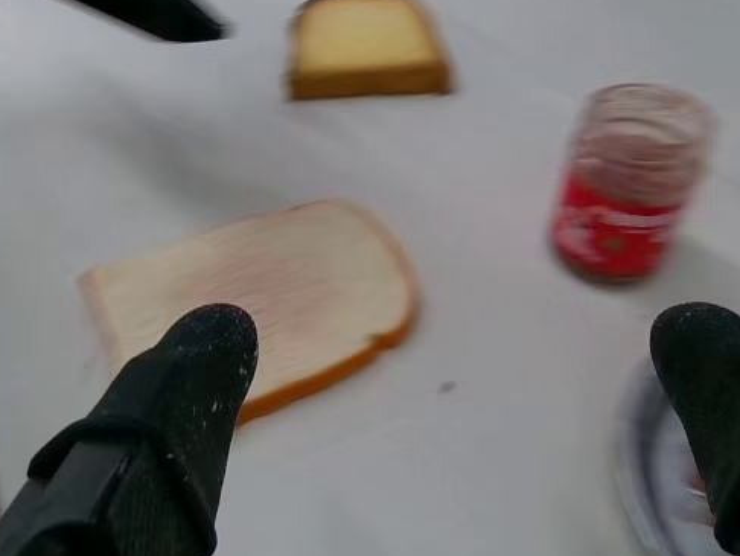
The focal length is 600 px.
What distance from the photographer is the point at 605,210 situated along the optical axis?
0.261 metres

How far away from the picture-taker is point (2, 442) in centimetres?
23.3

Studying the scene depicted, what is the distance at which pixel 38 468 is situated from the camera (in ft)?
0.214

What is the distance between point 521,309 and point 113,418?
0.227 meters

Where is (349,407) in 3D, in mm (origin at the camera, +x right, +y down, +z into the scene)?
(-8, 52, 239)

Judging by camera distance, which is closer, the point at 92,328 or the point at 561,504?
the point at 561,504

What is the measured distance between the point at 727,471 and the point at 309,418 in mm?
177

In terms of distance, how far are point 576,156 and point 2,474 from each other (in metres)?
0.264

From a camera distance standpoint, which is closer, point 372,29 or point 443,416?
point 443,416

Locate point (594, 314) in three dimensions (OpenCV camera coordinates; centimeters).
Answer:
(10.2, 1.7, 27.0)

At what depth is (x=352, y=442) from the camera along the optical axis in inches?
9.03

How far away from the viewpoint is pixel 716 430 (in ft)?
0.264

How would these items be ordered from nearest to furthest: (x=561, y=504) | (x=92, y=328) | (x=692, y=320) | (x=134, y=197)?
(x=692, y=320) → (x=561, y=504) → (x=92, y=328) → (x=134, y=197)

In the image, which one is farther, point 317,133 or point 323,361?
point 317,133

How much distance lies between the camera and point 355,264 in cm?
27.6

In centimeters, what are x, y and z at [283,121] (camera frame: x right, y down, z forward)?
(-5.3, -9.7, 37.5)

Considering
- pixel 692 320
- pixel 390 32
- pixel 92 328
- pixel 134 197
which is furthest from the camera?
pixel 390 32

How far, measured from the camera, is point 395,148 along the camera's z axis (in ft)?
1.167

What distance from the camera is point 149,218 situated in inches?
12.39

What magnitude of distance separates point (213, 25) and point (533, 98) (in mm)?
227

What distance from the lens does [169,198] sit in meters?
0.325

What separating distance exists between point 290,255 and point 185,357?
202 mm

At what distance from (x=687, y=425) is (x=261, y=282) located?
0.680 feet
